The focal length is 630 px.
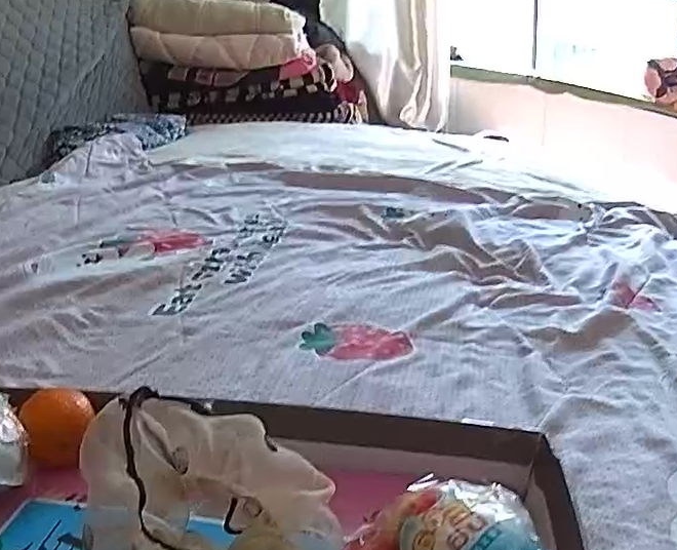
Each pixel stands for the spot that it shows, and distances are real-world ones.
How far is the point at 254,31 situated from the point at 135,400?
1786mm

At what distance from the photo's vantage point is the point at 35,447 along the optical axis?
26.3 centimetres

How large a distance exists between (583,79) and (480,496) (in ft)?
9.760

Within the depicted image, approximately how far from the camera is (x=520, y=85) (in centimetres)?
265.7

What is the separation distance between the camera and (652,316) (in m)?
0.494

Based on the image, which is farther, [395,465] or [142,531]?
[395,465]

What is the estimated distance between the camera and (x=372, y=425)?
280mm

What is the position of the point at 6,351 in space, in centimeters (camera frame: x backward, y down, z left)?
(-38.7, 4.2, 22.4)

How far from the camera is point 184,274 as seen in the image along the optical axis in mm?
522

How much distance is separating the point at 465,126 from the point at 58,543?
2.717m

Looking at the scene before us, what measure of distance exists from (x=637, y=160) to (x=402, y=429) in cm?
280.3

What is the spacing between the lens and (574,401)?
1.190ft

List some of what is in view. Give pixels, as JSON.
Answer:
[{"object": "crumpled cream bag", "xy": [215, 538]}]

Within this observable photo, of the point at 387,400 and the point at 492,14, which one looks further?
the point at 492,14

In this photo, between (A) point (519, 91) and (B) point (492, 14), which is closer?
(A) point (519, 91)

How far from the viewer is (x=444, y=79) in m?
2.564

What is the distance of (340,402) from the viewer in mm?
352

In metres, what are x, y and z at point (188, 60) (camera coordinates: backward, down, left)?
(-1.795, -0.669, 0.416)
